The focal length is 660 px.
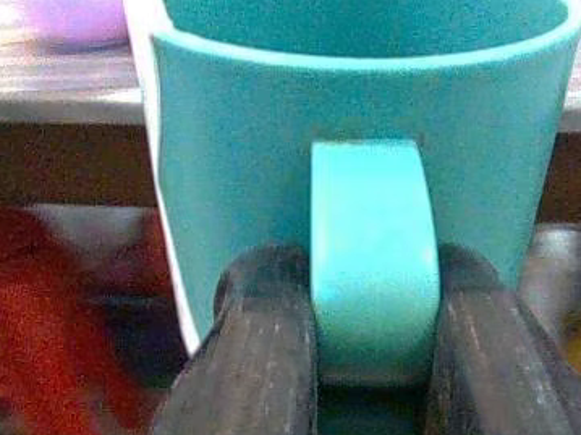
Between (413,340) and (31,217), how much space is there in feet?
2.829

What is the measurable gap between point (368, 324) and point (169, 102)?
0.049 meters

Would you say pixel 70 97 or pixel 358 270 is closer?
pixel 358 270

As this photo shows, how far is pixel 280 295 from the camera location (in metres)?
0.075

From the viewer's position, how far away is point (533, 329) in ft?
0.228

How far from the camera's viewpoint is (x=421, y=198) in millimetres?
80

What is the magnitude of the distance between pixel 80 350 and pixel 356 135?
2.783 feet

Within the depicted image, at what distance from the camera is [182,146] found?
103 mm

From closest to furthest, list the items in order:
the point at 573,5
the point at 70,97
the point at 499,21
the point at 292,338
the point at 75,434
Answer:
the point at 292,338 → the point at 573,5 → the point at 499,21 → the point at 70,97 → the point at 75,434

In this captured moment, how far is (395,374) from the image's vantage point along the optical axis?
74 mm

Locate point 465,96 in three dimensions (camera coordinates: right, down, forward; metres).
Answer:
(0.023, -0.016, 0.087)

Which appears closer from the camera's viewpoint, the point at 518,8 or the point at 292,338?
the point at 292,338

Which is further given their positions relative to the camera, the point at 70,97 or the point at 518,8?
the point at 70,97

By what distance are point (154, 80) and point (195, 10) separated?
0.135 feet

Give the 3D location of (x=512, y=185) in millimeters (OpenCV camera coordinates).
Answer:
(35, -5, 103)

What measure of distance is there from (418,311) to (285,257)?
0.020 metres

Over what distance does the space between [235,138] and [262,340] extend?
0.116 ft

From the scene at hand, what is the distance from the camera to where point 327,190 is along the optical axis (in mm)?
81

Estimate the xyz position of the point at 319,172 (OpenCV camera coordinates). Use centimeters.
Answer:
(0.4, -0.6, 8.4)

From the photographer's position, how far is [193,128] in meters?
0.098

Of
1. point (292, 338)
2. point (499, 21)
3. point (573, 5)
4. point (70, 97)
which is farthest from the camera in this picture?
point (70, 97)

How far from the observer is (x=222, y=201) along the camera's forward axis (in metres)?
0.102

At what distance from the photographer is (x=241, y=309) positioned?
0.237 ft
